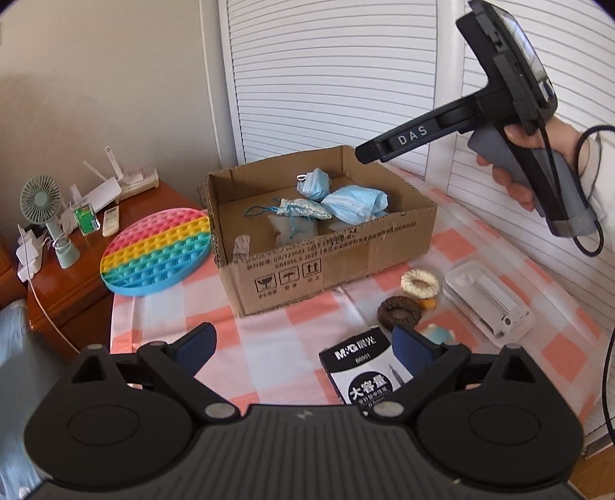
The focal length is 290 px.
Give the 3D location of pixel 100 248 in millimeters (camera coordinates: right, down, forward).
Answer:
(-451, -22, 519)

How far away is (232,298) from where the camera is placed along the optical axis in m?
0.276

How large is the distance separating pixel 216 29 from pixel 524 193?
40.15 inches

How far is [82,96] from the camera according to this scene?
0.543 m

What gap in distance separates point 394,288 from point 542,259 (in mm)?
360

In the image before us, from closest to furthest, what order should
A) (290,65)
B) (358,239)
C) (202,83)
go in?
(358,239) → (290,65) → (202,83)

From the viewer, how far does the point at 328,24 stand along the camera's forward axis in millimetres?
497

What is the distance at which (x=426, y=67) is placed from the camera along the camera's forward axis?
1.387 ft

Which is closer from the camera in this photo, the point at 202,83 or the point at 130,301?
the point at 130,301

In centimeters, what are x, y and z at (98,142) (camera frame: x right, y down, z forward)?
(-62.8, -35.3, 65.7)

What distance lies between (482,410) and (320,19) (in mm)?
747

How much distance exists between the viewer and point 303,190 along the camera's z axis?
416 millimetres

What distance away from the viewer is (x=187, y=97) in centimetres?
80.2

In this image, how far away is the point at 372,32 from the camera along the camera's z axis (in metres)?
0.448

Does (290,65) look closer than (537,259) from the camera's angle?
No

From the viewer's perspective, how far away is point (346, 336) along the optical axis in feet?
0.915

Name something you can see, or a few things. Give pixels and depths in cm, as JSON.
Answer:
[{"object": "brown scrunchie", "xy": [399, 312], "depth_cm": 28.4}, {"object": "open cardboard box", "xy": [327, 262], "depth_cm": 29.4}, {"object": "cream scrunchie", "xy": [419, 282], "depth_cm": 32.3}, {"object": "rainbow pop mat", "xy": [157, 250], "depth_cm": 38.5}, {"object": "grey pouch", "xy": [291, 230], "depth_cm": 35.2}, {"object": "small toy", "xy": [440, 332], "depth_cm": 22.4}]

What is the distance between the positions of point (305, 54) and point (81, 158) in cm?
71.1
